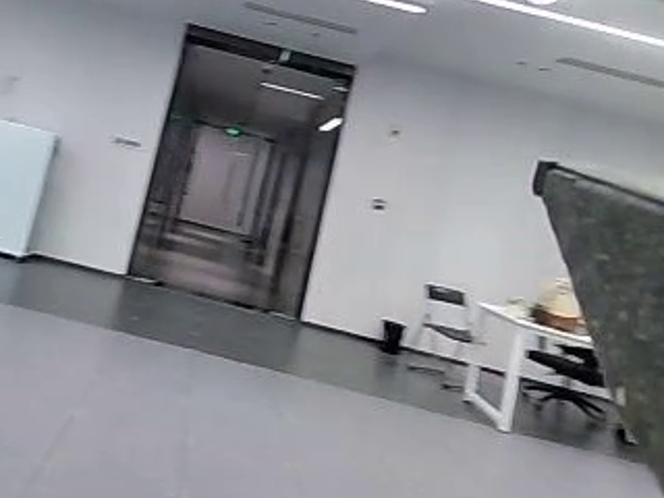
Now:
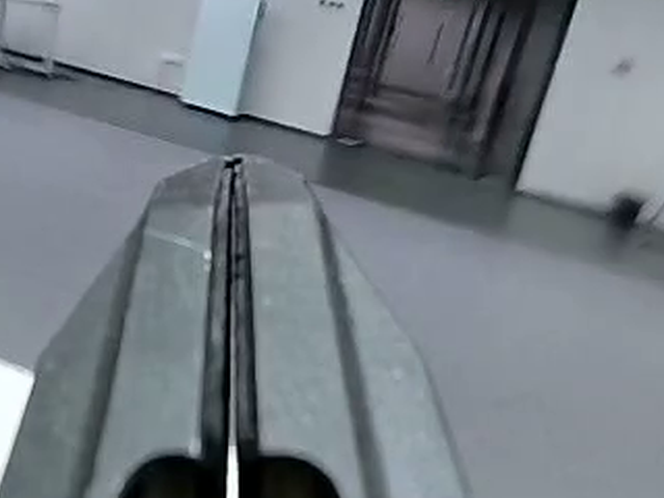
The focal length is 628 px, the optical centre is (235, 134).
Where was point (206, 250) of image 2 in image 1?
moved
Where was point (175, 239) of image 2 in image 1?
moved
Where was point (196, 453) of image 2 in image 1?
out of view
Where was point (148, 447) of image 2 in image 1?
out of view
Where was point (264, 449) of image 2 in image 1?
out of view
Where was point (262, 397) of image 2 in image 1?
out of view
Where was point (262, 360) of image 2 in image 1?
out of view
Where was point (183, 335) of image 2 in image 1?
out of view
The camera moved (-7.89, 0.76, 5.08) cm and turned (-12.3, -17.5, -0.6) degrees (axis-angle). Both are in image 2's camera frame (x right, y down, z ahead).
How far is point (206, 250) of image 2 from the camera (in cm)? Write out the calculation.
Match in image 1: it moved, so can't triangulate
Depth by eye ≈ 7.4 cm
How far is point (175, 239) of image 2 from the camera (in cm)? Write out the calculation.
Match in image 1: it moved, so can't triangulate
Depth by eye ≈ 7.5 cm
